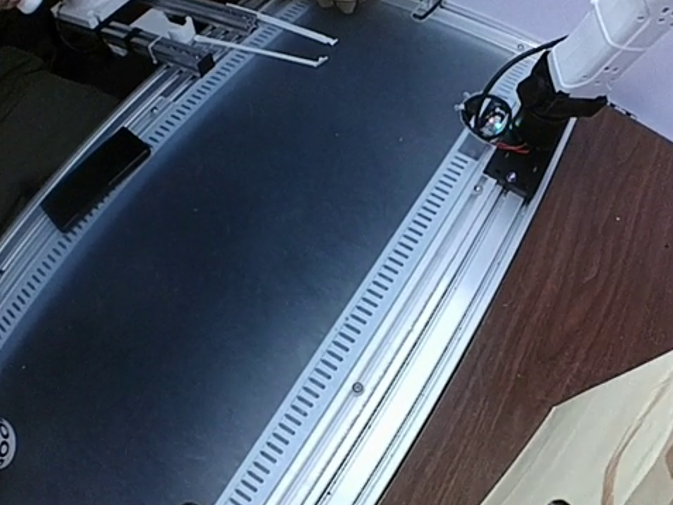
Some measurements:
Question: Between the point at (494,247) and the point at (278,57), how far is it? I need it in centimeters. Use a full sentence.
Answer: The 3D distance between the point at (278,57) and the point at (494,247) comes to 41.9 cm.

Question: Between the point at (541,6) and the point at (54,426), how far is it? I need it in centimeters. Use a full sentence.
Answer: The 3D distance between the point at (54,426) and the point at (541,6) comes to 86.7 cm.

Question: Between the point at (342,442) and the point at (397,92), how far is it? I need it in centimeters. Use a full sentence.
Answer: The 3D distance between the point at (397,92) and the point at (342,442) comes to 45.4 cm.

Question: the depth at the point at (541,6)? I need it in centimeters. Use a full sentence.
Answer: The point at (541,6) appears at a camera distance of 62.9 cm.

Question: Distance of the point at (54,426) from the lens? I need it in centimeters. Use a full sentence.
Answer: From the viewpoint of this photo, the point at (54,426) is 44.2 cm away.

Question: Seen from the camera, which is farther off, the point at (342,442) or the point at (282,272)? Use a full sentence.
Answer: Seen from the camera, of the point at (342,442) and the point at (282,272) the further one is the point at (282,272).

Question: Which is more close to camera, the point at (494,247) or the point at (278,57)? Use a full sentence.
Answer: In this photo, of the point at (494,247) and the point at (278,57), the one closer to the camera is the point at (494,247).

